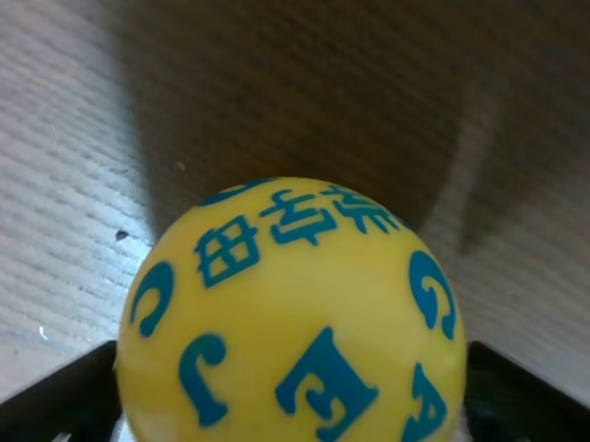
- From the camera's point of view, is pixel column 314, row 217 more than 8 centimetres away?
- No
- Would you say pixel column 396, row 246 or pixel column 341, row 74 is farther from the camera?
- Pixel column 341, row 74
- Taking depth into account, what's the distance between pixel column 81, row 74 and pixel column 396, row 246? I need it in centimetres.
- 7.7 centimetres
